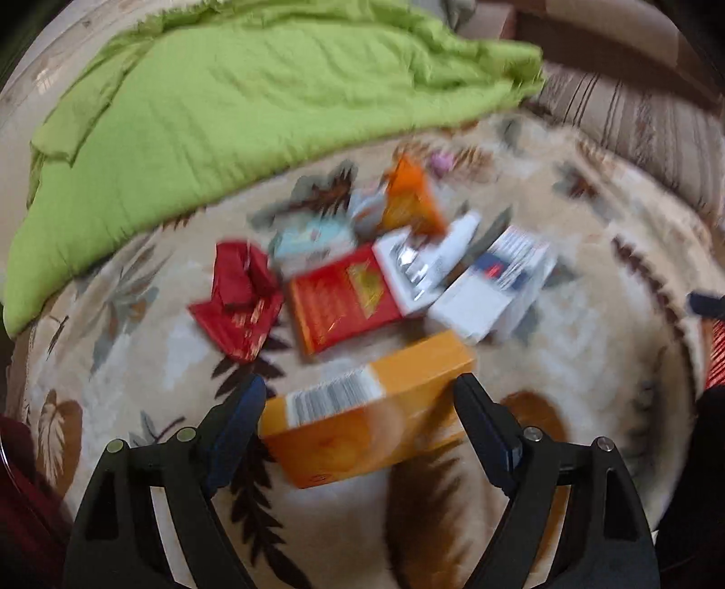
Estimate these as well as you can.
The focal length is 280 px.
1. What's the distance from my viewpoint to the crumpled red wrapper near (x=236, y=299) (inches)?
~6.9 in
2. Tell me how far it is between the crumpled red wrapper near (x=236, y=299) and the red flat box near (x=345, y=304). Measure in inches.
~2.9 in
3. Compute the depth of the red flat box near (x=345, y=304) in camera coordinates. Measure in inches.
~6.6 in
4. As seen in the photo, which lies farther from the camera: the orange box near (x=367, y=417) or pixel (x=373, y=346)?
pixel (x=373, y=346)
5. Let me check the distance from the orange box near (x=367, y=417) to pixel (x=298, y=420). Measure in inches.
~1.1 in
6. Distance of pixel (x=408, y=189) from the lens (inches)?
~6.6 in
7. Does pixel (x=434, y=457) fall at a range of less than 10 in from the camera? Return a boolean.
true
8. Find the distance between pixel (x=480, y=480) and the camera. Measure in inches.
~4.5 in
